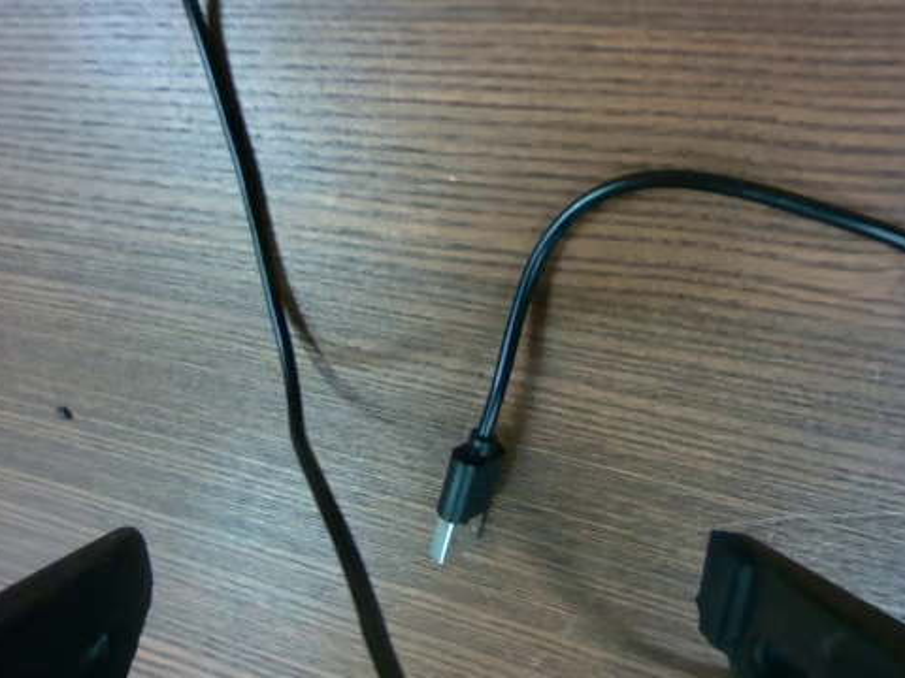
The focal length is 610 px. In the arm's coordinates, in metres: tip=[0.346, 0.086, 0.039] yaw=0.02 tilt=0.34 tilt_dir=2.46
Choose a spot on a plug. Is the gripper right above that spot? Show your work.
Plug: at (476, 460)
Where the gripper would land: (486, 456)
Error right in the picture ≈ -0.002 m
Error up in the picture ≈ -0.001 m
Picture right, in the arm's axes = (cos(yaw), sin(yaw)) = (cos(0.02), sin(0.02)) = (1.000, 0.020)
Picture up, in the arm's axes = (-sin(yaw), cos(yaw)) = (-0.020, 1.000)
Move = error right × picture right + error up × picture up = -0.002 × (1.000, 0.020) + (-0.001) × (-0.020, 1.000) = (-0.002, -0.001) m
Goal = tip + move = (0.346, 0.086) + (-0.002, -0.001) = (0.344, 0.085) m
Distance to move = √((-0.002)² + (-0.001)²) = 0.002 m
Lined up (within 0.02 m)? 0.002 < 0.02, so yes
